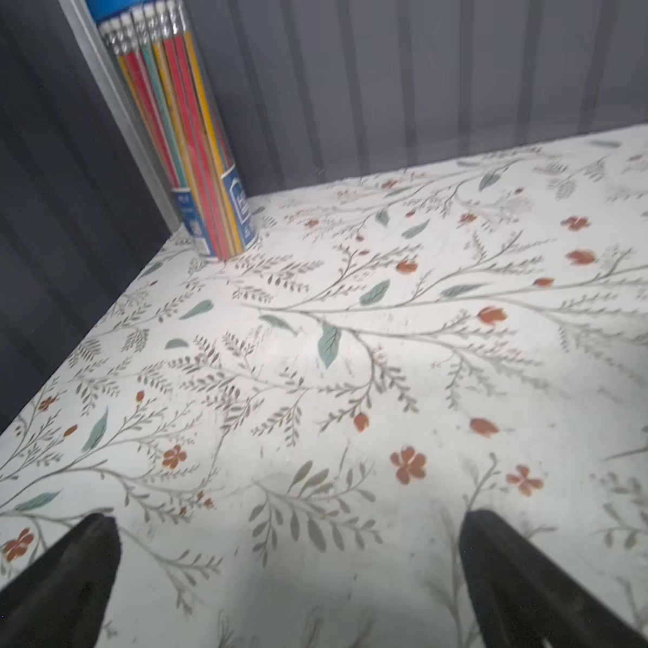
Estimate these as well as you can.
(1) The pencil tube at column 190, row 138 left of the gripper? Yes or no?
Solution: yes
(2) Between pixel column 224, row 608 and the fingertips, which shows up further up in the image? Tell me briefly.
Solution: The fingertips are further up in the image.
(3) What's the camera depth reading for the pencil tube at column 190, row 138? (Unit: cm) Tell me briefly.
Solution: Close to 30.2 cm.
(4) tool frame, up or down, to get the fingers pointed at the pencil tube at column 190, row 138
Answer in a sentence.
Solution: Go up.
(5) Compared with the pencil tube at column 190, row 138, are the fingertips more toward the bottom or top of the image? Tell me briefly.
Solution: The fingertips are nearer the bottom of the image than the pencil tube at column 190, row 138.
